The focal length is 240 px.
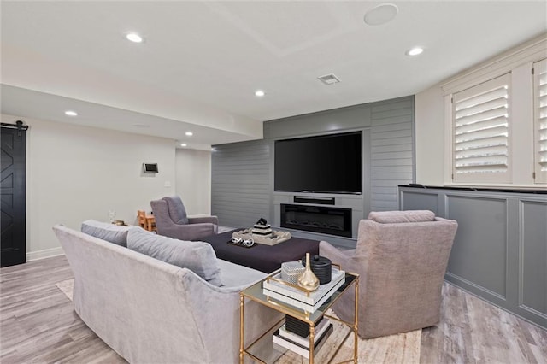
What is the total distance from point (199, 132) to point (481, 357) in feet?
16.2

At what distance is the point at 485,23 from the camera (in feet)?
6.77

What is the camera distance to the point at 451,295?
8.66 ft

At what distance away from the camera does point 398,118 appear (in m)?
3.94

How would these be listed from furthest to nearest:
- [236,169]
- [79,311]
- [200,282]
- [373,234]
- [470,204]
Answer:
[236,169] → [470,204] → [79,311] → [373,234] → [200,282]

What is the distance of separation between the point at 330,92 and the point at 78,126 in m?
4.37

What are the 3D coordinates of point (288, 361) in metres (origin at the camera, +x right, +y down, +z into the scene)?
(0.10, 1.24, 1.66)

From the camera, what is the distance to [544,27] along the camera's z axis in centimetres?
213

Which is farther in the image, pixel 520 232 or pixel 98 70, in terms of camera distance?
pixel 98 70

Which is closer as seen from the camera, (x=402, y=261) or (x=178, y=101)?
(x=402, y=261)

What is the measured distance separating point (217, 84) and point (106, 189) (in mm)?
3112

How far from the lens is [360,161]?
434cm

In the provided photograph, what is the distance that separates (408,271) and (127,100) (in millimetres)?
3821

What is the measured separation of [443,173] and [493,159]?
697 mm

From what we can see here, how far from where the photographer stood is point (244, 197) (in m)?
6.04

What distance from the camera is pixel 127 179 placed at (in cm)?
492

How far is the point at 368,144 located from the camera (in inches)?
167

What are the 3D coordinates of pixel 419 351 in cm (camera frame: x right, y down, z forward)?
(105, 122, 173)

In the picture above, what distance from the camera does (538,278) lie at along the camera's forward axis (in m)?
2.08

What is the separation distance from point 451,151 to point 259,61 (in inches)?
107

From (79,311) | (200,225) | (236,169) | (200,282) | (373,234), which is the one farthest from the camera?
(236,169)

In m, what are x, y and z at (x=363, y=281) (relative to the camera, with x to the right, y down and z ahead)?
(0.68, 0.75, 1.80)

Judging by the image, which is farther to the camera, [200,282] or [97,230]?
[97,230]
